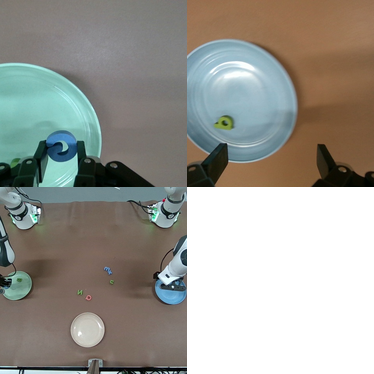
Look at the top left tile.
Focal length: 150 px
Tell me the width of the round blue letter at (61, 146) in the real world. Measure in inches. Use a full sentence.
The estimated width of the round blue letter at (61, 146) is 1.1 in.

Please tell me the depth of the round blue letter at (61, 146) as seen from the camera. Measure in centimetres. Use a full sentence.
From the lens, the round blue letter at (61, 146) is about 14.9 cm away.

